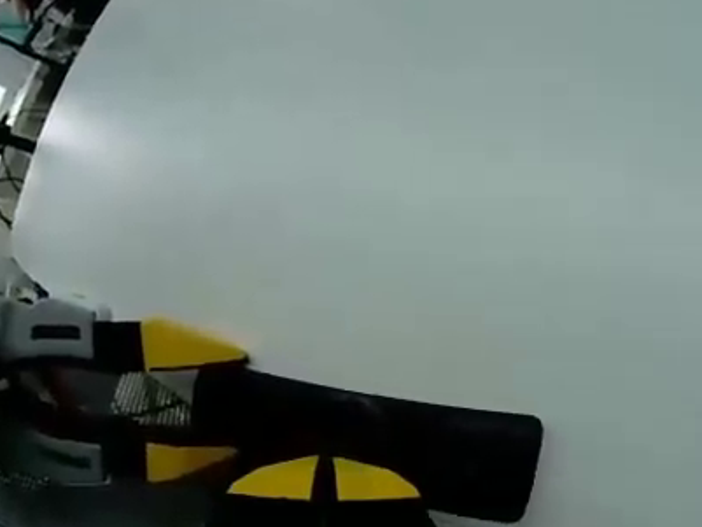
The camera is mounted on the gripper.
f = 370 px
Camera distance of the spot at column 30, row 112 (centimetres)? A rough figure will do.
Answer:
Approximately 130 centimetres
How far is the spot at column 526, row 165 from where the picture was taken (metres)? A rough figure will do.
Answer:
Approximately 0.13 metres
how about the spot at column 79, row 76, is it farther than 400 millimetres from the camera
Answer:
Yes
